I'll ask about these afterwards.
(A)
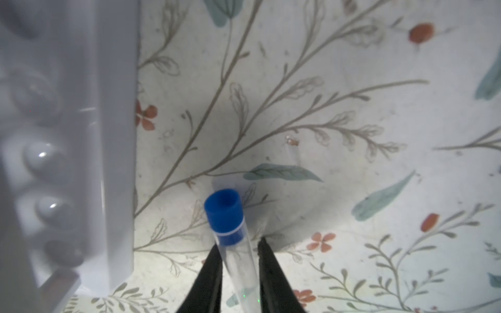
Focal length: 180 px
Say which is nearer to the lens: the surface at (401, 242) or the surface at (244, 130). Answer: Should be the surface at (244, 130).
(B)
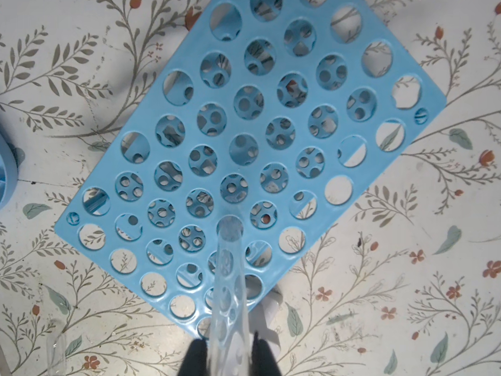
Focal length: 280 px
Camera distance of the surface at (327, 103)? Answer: It's about 15.8 cm away.
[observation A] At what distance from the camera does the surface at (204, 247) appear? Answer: 9.5 cm.
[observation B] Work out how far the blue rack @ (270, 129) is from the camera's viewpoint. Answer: That's 16.4 cm.
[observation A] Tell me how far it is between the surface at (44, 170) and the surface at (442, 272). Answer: Around 20.2 cm, point to point.
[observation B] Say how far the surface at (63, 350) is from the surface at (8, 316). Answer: Around 5.6 cm, point to point.
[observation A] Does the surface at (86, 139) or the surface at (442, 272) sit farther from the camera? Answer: I'd go with the surface at (442, 272).
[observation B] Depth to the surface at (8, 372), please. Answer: Approximately 24.9 cm.
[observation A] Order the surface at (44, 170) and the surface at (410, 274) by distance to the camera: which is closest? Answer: Closer: the surface at (44, 170)
